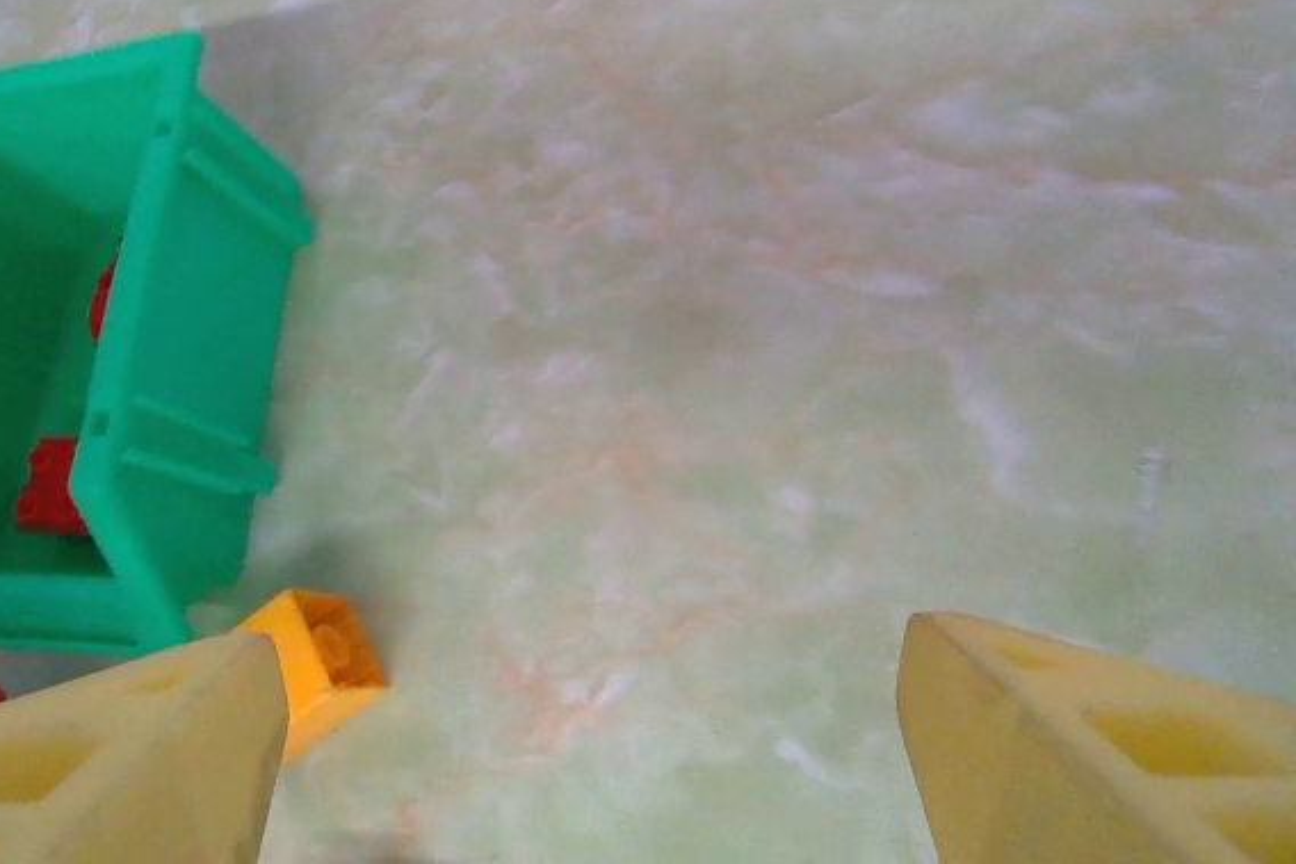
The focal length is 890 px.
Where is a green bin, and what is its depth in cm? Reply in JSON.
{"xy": [181, 363], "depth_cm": 25.7}
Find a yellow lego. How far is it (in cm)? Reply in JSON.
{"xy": [311, 662], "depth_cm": 23.5}
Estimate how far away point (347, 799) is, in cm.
25.0
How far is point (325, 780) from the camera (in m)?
0.254
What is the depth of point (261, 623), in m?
0.243
